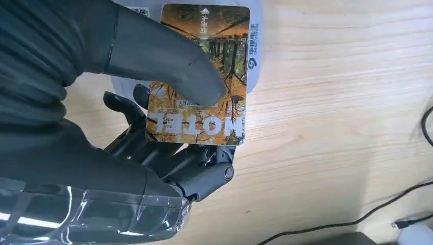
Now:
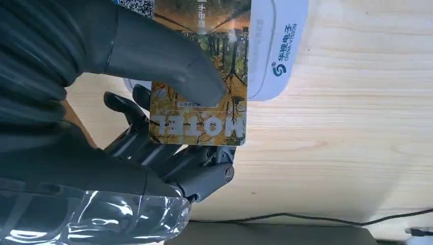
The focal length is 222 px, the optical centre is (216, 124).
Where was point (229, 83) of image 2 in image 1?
moved
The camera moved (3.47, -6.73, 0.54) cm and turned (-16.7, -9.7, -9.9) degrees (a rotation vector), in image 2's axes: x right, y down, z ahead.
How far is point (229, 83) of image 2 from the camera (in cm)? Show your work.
Match in image 1: it moved, so can't triangulate
Estimated depth ≈ 12.2 cm
